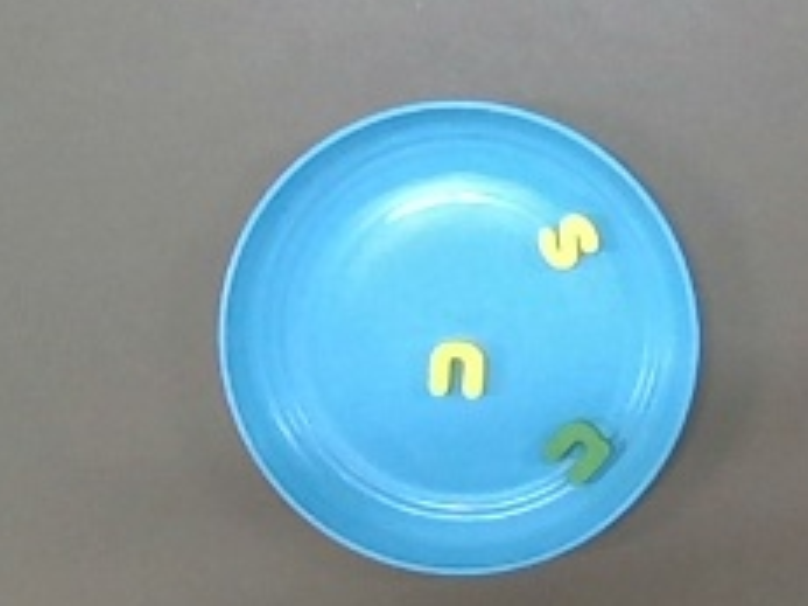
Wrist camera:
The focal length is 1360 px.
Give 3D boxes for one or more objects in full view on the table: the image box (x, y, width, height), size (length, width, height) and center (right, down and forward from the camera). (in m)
- blue plate: [220, 102, 480, 472]; [0.192, 0.192, 0.018]; [0.024, 0.014, 0.575] m

